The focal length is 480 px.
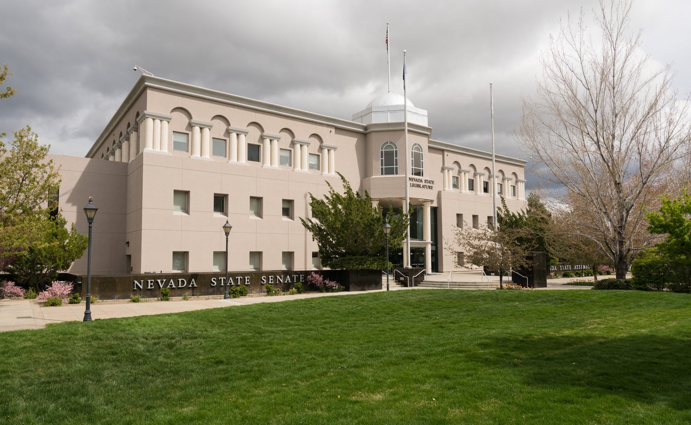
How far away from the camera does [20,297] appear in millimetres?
23000

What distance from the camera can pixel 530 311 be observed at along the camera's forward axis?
55.2 feet

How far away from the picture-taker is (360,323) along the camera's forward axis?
14.9 m

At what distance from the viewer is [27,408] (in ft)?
24.7

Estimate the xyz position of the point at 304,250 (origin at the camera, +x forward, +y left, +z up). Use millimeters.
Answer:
(35094, 2972, -2785)

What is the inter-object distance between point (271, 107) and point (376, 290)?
15.5m

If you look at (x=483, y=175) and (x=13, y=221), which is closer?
(x=13, y=221)

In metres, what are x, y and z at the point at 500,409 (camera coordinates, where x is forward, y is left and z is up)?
(6.80, -2.20, -2.79)

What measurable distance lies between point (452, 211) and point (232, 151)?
23.0m

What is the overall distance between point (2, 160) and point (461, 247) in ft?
119

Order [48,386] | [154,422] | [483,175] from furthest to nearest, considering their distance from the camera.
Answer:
[483,175]
[48,386]
[154,422]

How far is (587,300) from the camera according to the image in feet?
63.0

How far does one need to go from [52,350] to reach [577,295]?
62.2 feet

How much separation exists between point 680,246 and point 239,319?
12361mm

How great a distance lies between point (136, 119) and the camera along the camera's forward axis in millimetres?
31641

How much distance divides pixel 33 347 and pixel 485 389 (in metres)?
9.78

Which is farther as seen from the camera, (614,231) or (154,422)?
(614,231)

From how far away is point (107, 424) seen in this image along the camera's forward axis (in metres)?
6.94

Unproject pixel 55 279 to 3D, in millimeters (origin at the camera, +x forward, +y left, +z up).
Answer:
(24312, 14698, -3406)

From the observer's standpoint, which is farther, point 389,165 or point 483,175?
point 483,175

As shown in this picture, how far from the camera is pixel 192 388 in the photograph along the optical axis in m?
8.66

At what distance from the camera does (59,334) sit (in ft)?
39.9

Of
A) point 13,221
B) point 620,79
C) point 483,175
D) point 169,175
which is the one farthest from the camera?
point 483,175
